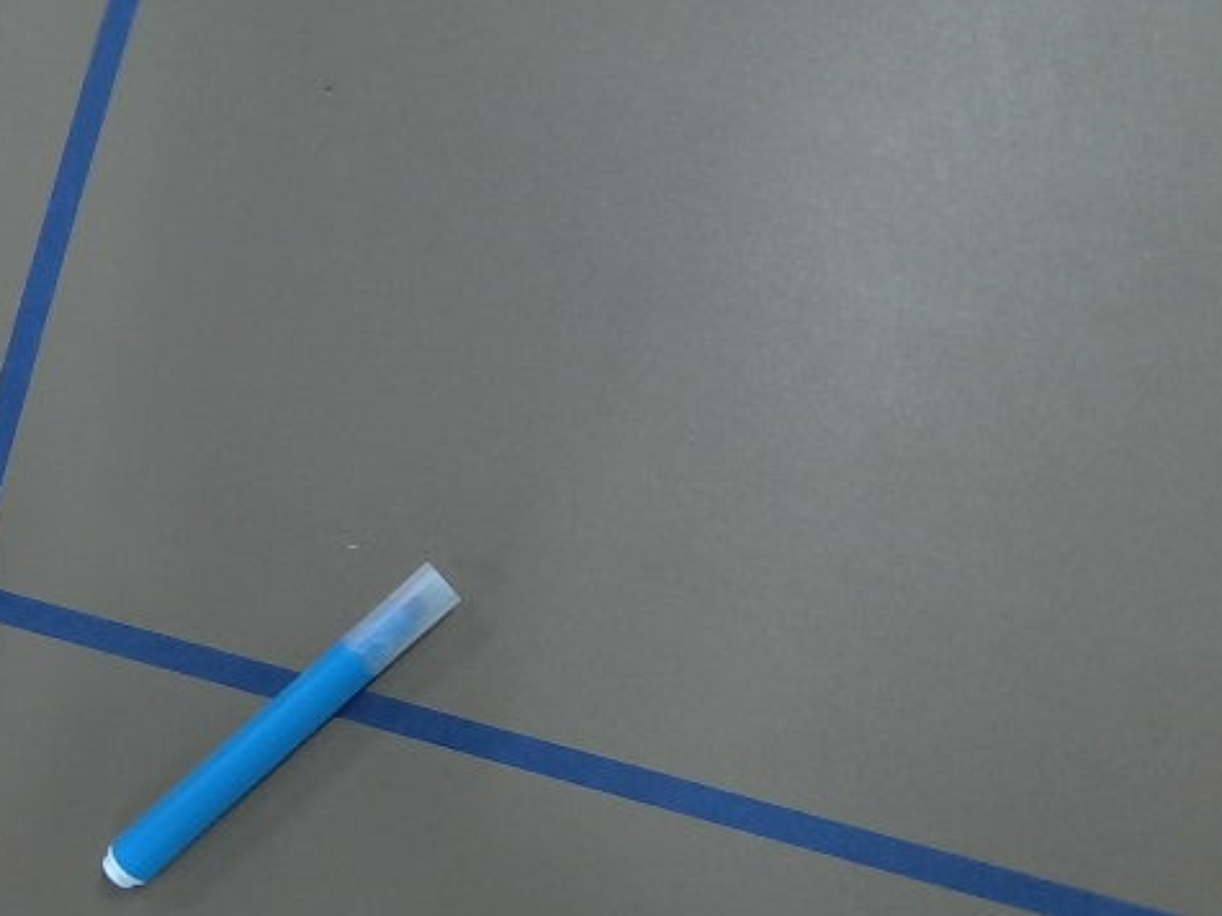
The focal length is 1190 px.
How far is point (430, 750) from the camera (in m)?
0.36
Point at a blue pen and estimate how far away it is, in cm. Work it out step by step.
Pixel: (423, 600)
Edge pixels: (112, 878), (442, 580)
Span in the image = √((442 - 112)² + (878 - 580)²) = 445 px
Physical span ≈ 13.1 cm
Distance from the camera = focal length · physical span / span in the image = 1190 · 13.1 / 445 = 35.0 cm
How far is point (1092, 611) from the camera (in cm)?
34.5
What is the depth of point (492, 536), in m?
0.36
